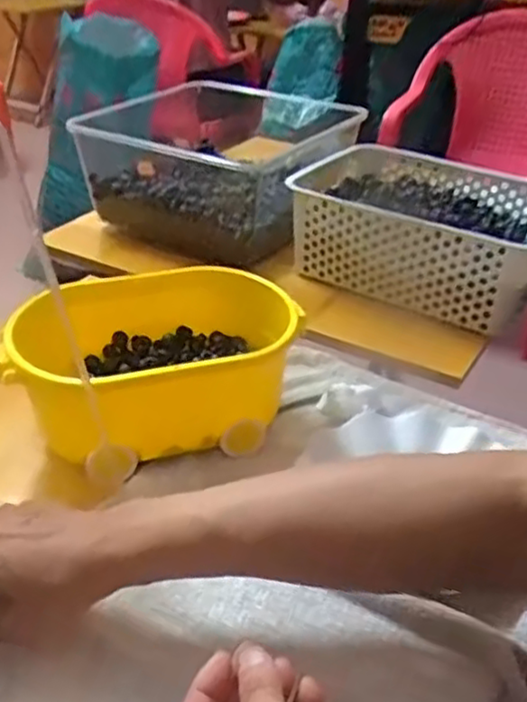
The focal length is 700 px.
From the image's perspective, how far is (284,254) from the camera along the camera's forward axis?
34.92 inches

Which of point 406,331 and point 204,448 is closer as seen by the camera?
point 204,448

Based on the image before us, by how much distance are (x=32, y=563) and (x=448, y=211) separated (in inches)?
27.34

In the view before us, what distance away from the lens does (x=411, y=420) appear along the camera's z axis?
609 mm

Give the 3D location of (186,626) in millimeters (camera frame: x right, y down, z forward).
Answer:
(-50, 181, 442)

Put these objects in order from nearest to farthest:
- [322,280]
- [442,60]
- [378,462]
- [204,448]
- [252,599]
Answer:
[378,462]
[252,599]
[204,448]
[322,280]
[442,60]

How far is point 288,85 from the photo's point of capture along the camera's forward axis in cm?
217.1

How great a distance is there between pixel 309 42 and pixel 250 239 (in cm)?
134.0

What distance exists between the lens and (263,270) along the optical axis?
91.4cm

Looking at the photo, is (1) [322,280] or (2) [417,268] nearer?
(2) [417,268]

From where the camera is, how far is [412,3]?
6.114 ft

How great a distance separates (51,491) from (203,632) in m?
0.194

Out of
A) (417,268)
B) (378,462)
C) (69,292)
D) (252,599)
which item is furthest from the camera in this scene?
(417,268)

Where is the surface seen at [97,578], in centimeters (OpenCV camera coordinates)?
(-9.6, 13.2, 39.0)

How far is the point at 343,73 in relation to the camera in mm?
2176

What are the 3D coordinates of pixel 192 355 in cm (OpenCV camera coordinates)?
(-6.6, 0.4, 64.7)

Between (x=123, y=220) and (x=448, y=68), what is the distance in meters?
1.126

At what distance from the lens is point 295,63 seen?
210.1cm

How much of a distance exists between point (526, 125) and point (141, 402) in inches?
69.27

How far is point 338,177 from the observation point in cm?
95.8

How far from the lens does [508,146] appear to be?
206.5 centimetres

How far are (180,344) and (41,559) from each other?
296 millimetres

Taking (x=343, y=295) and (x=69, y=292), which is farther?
(x=343, y=295)
